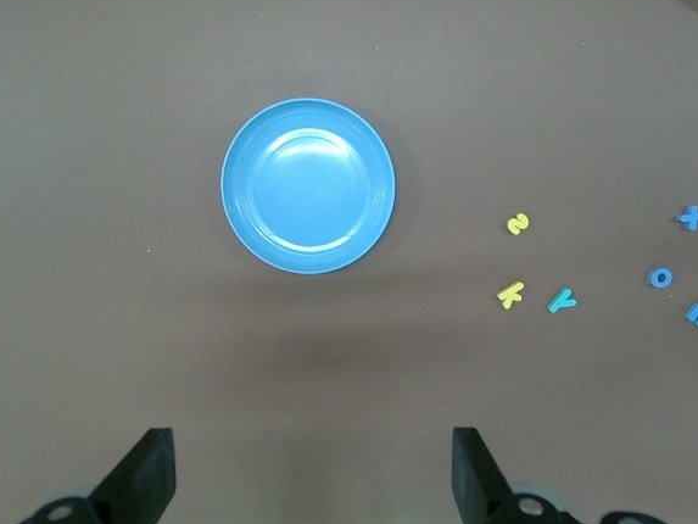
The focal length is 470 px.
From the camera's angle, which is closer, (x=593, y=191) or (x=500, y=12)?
(x=500, y=12)

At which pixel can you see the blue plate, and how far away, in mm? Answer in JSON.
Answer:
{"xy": [308, 185], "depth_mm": 553}

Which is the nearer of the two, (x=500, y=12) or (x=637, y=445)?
(x=500, y=12)

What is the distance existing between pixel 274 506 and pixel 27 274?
0.44 meters

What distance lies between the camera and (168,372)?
604 mm

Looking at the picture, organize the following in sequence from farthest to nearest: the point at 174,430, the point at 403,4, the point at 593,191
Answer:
the point at 174,430 → the point at 593,191 → the point at 403,4

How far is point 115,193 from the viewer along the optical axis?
560mm

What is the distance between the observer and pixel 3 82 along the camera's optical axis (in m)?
0.54

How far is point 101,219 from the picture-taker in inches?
22.28

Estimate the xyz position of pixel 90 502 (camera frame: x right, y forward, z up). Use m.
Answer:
(-0.062, 0.111, -0.057)

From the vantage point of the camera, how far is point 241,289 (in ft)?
1.91

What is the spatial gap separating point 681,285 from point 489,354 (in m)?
0.25

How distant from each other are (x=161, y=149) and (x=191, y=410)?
333 mm

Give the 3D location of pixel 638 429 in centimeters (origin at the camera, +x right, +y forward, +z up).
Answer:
(38.0, 61.8, -22.0)

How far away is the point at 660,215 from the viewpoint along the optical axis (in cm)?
56.4

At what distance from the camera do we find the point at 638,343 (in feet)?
1.95

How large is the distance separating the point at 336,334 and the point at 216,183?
0.23 metres

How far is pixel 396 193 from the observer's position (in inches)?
22.03
